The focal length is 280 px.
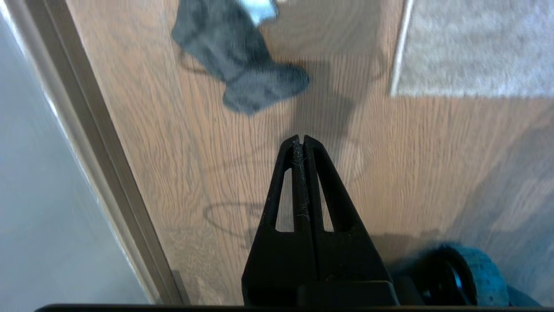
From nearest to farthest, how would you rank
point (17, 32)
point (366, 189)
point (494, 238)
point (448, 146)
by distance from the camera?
point (17, 32) < point (448, 146) < point (366, 189) < point (494, 238)

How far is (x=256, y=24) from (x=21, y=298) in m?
0.400

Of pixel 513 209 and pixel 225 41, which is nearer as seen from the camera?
pixel 225 41

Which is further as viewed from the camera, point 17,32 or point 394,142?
point 394,142

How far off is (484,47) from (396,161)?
0.188 m

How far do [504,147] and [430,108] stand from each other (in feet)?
0.468

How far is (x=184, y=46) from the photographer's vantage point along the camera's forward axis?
33.1 centimetres

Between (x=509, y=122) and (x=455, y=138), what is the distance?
0.072 meters

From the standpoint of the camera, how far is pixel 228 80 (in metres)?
0.325

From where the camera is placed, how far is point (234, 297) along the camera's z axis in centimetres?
69.8

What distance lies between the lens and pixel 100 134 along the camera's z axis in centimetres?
40.0

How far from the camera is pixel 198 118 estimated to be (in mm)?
420

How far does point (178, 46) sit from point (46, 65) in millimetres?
146

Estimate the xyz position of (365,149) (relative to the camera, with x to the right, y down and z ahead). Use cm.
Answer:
(13.9, -1.8, 43.8)

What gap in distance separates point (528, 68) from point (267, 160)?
36.5 cm

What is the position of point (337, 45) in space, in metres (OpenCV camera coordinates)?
(0.077, -0.145, 0.352)

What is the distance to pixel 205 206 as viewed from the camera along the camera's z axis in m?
0.523

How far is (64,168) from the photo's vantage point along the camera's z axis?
0.359 metres

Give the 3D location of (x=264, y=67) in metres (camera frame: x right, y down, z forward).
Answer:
(-0.013, -0.107, 0.323)

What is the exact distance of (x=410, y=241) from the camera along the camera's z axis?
55.3 cm

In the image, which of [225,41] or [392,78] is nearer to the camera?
[225,41]

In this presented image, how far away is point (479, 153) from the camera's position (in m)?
0.431

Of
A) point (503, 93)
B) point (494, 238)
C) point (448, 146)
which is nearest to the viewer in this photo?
point (503, 93)
